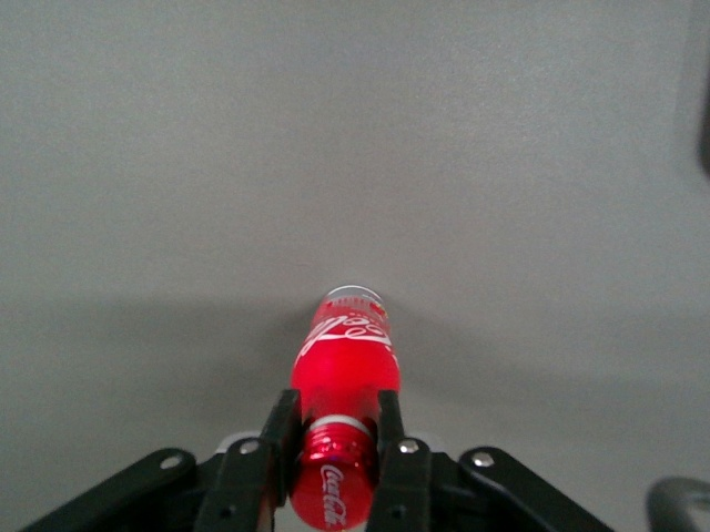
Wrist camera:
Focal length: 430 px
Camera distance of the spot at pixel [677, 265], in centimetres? Approximately 29 cm.
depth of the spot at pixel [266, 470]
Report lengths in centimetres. About 10 cm.
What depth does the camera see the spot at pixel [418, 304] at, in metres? It's about 0.30 m away.
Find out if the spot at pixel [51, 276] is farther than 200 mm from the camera yes
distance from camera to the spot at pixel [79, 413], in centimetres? Approximately 31 cm.
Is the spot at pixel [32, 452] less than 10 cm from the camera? no
